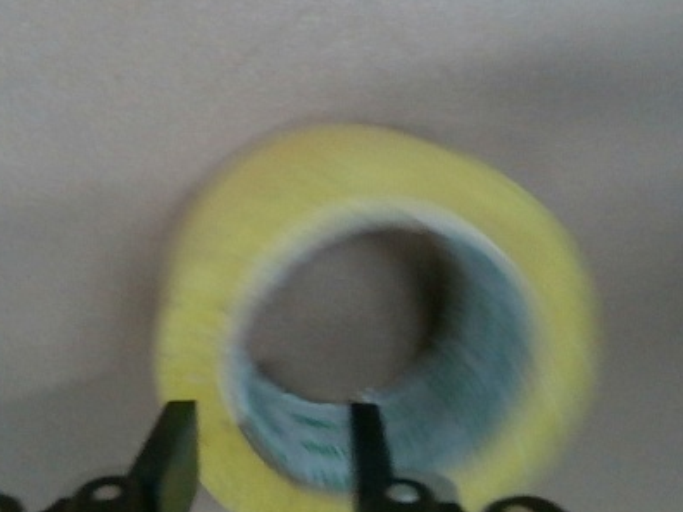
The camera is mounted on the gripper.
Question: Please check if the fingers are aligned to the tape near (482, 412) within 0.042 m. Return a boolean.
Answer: false

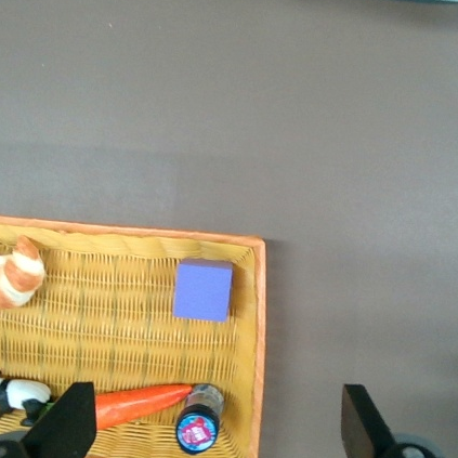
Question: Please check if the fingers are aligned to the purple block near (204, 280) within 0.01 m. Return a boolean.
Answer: false

